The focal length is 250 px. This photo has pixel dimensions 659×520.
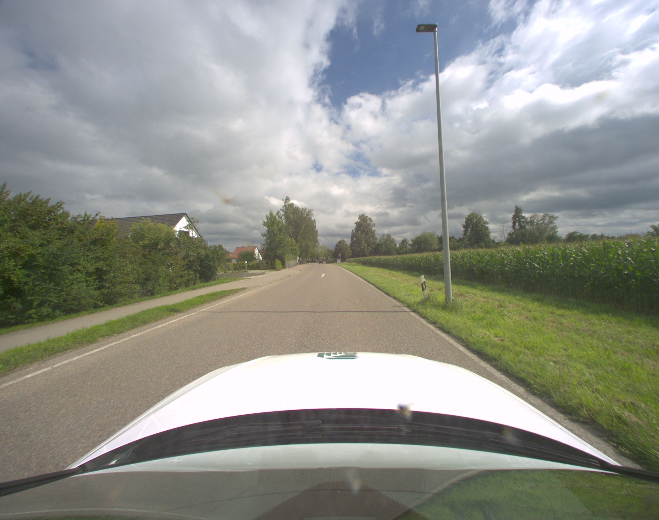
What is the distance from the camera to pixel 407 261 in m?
28.4

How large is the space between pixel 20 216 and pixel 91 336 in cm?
1144

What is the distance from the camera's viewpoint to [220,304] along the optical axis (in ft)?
29.6

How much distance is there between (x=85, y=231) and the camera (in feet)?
37.6

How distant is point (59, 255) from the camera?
9446 mm

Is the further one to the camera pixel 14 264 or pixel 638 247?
pixel 14 264

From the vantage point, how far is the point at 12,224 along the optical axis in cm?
916

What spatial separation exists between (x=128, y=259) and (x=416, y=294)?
607 inches

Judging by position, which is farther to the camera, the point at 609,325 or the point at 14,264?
the point at 14,264

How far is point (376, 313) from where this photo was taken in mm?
6847

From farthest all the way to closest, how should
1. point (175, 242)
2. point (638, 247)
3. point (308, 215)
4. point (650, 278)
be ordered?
1. point (308, 215)
2. point (175, 242)
3. point (638, 247)
4. point (650, 278)

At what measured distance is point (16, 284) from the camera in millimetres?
8687

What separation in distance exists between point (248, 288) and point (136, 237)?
1765cm

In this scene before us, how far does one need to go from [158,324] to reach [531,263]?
1387 centimetres

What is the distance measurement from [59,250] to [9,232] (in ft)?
5.22

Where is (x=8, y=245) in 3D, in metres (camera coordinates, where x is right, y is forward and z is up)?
(-11.45, 8.67, 0.44)

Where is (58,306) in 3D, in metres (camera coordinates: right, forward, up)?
(-11.01, 9.85, -1.87)

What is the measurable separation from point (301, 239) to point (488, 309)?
6176 centimetres

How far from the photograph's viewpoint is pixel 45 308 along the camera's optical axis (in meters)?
8.71

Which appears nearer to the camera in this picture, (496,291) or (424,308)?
(424,308)

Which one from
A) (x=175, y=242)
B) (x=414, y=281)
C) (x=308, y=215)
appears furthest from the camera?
(x=308, y=215)

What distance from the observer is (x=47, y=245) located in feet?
29.9

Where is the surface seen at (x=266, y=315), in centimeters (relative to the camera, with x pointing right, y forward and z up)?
(-189, 690, -158)
